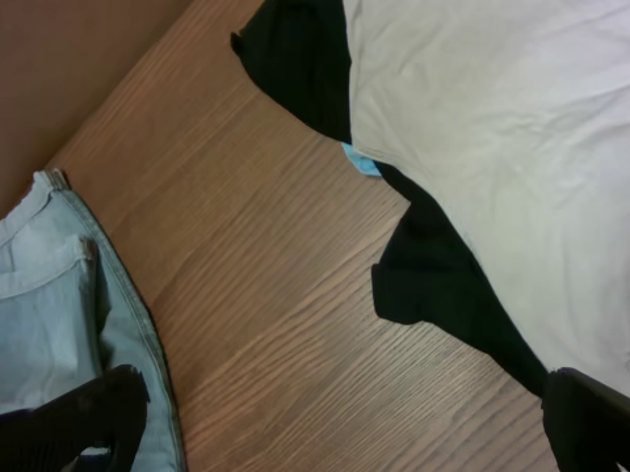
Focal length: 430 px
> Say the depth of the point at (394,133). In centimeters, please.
36.5 cm or so.
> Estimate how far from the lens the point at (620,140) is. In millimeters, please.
290 mm from the camera.
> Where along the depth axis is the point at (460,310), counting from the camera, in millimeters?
Its depth is about 333 mm.
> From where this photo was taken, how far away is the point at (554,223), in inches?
The point at (554,223) sits about 11.7 in away.
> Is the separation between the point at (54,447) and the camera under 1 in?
No.
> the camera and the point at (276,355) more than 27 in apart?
No.
